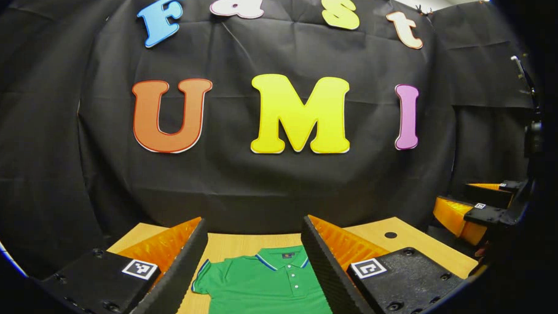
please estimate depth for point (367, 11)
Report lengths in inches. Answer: I'd estimate 15.9 inches.
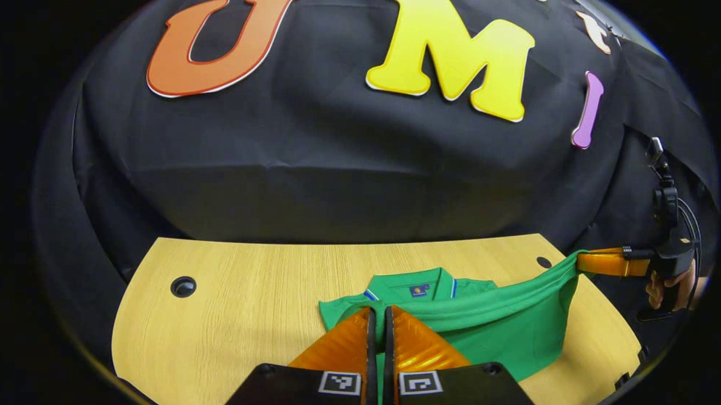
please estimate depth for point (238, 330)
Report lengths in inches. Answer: I'd estimate 9.5 inches.
